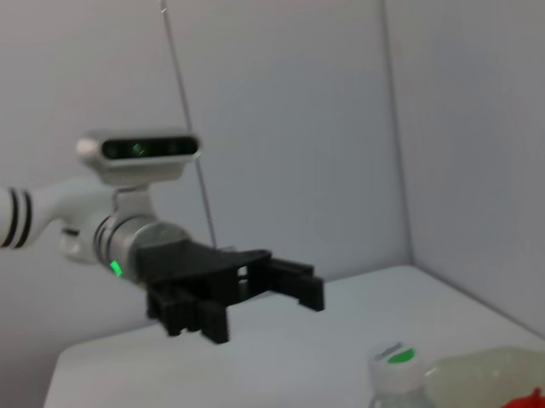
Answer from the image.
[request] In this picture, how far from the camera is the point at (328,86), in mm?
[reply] 830mm or so.
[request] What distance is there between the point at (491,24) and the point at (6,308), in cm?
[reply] It's about 76.7cm.
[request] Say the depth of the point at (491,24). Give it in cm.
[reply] Close to 58.9cm.
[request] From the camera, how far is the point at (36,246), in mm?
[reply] Maybe 771mm.
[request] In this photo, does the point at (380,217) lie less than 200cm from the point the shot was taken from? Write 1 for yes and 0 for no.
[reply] 1
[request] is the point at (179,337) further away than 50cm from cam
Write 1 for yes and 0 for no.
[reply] 1
